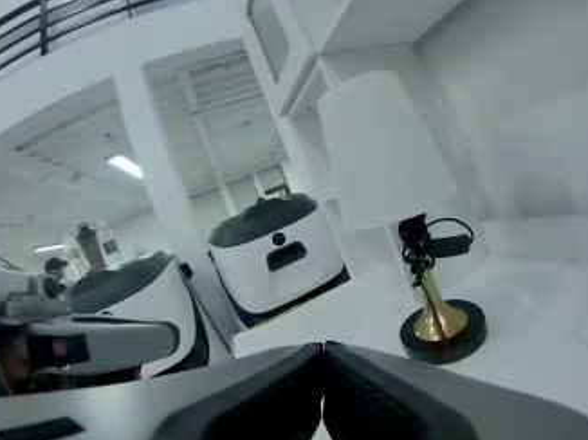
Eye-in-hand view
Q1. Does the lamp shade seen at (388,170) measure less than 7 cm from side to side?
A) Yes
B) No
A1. B)

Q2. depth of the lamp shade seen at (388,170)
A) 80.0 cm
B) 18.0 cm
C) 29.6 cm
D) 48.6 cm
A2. C)

